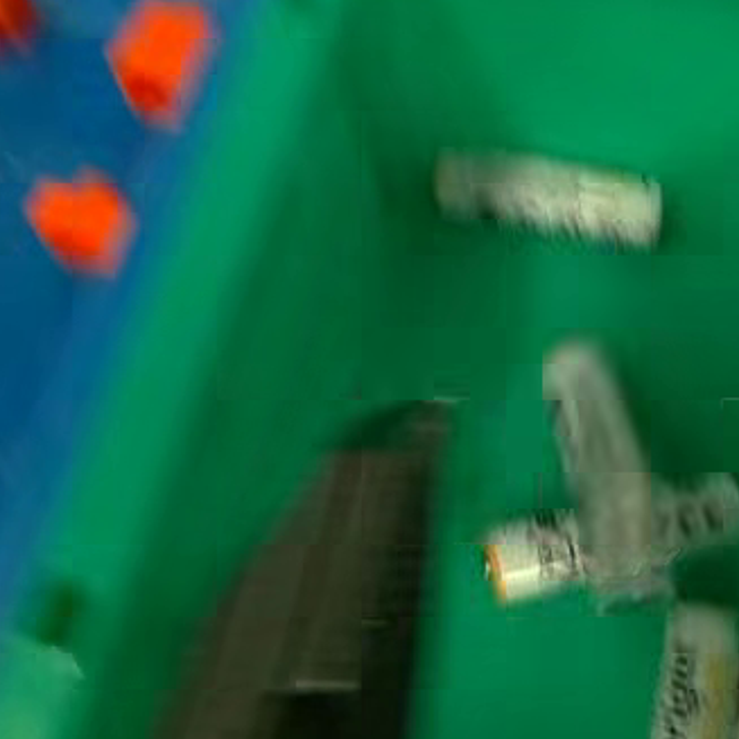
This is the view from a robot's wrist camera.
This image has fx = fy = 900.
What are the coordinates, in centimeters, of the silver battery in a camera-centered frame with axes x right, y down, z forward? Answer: [1.2, -3.9, 20.5]
